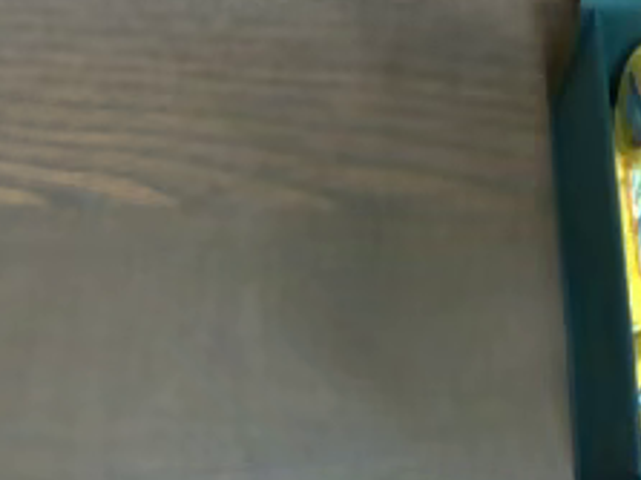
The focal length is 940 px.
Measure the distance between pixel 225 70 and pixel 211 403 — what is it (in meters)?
0.16

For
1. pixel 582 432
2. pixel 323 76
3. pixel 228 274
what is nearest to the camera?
pixel 582 432

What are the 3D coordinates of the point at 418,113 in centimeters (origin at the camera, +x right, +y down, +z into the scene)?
(4.5, -5.8, 43.0)

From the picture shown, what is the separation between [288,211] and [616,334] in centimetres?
16.0

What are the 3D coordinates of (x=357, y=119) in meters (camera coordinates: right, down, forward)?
(0.018, -0.055, 0.431)

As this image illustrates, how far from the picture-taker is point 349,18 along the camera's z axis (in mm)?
449

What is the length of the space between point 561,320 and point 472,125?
99 millimetres

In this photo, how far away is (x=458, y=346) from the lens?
39.4cm

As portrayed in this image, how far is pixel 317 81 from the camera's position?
0.44m

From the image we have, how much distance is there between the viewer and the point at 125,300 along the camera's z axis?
0.41 metres

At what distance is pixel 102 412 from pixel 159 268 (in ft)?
0.22

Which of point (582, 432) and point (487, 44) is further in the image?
point (487, 44)

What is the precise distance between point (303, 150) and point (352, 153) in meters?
0.02

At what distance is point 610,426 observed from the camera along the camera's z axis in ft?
1.07

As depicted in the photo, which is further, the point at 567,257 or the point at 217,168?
the point at 217,168

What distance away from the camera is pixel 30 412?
396 mm

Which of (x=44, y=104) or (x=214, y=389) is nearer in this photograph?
(x=214, y=389)

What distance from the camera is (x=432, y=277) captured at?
0.40 meters

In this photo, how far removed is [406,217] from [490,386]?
8.3cm

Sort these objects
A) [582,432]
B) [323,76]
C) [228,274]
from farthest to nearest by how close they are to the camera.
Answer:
1. [323,76]
2. [228,274]
3. [582,432]

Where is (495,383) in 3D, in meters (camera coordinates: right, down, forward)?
(0.074, 0.060, 0.388)

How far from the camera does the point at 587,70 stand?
36.1 cm

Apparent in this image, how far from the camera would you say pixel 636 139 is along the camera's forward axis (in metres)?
0.36
